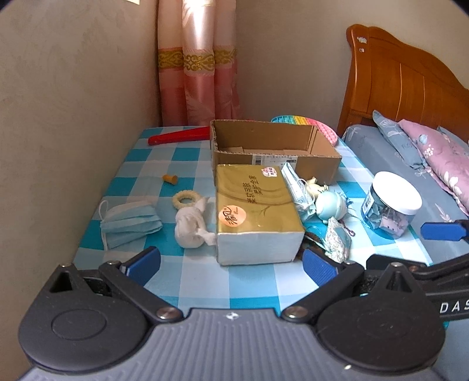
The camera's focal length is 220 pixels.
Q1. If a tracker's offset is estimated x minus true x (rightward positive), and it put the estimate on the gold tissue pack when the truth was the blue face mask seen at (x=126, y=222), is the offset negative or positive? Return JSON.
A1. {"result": "positive"}

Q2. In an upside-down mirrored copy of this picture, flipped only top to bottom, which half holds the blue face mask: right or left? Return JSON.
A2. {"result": "left"}

